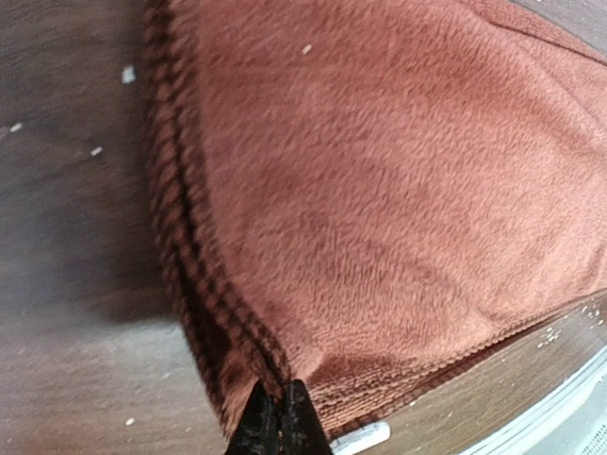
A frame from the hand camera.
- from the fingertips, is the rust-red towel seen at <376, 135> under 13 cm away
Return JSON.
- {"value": true}
